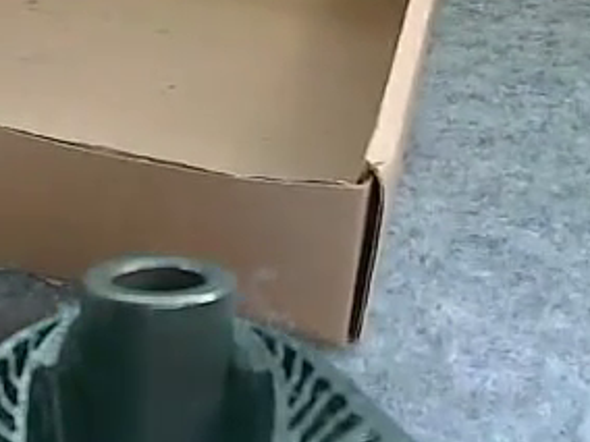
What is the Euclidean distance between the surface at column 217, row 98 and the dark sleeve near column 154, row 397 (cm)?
21.3 cm
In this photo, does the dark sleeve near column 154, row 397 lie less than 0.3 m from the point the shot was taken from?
yes
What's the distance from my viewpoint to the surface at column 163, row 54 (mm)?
Approximately 323 mm.
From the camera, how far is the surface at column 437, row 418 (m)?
Maybe 0.234 m.
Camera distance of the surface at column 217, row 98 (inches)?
About 12.2 in from the camera.
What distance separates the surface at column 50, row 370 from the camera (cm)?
11.2 cm from the camera.
